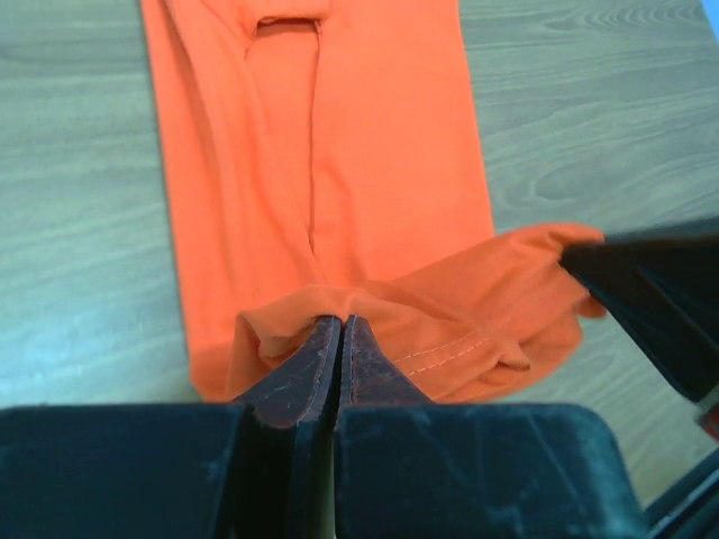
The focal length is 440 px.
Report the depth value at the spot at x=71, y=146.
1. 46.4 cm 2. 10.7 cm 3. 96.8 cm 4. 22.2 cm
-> 4. 22.2 cm
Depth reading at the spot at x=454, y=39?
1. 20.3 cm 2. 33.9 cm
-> 2. 33.9 cm
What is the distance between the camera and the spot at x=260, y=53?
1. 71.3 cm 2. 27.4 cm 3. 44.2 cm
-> 2. 27.4 cm
